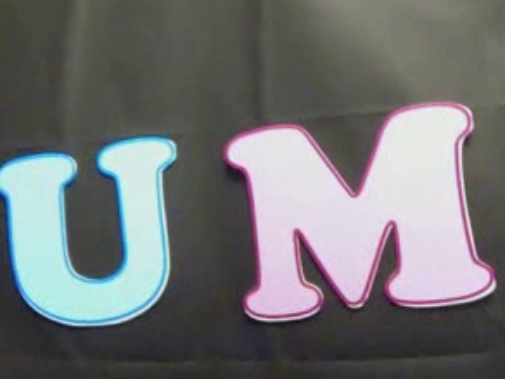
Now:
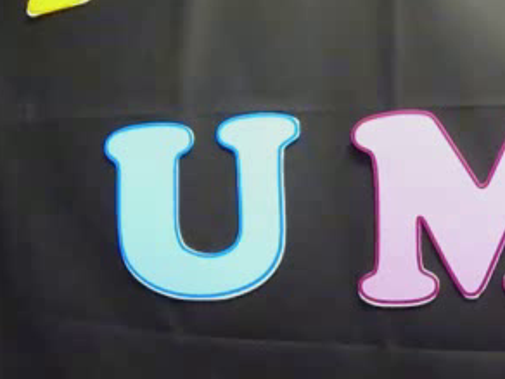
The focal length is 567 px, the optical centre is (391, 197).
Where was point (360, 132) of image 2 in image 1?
[233, 150]
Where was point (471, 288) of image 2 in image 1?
[354, 297]
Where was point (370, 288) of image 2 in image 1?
[255, 303]
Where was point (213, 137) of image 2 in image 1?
[94, 164]
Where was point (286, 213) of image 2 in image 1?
[168, 235]
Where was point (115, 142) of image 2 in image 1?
[3, 175]
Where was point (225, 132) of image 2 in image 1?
[105, 159]
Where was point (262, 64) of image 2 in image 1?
[138, 89]
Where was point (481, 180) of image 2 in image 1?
[353, 189]
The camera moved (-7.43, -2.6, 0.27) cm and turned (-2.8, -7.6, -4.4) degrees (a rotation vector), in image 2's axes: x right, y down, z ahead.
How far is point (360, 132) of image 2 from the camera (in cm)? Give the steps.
In image 1: (233, 150)
Lens distortion: too large to triangulate
Depth ≈ 83.7 cm
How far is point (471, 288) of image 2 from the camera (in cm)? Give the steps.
In image 1: (354, 297)
Lens distortion: too large to triangulate
Depth ≈ 79.9 cm
